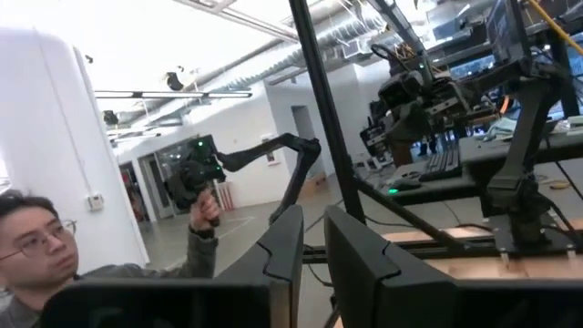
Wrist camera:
> what depth is the spot at (139, 259) at
2.80 m
> How far is it from the spot at (428, 35) over to the spot at (488, 138)?
4.34 m
> Check whether the distance from the camera to the spot at (488, 138) is below 0.7 m.
Nope
> Which of these two is further from the camera: the spot at (97, 187), the spot at (428, 35)?
The spot at (428, 35)
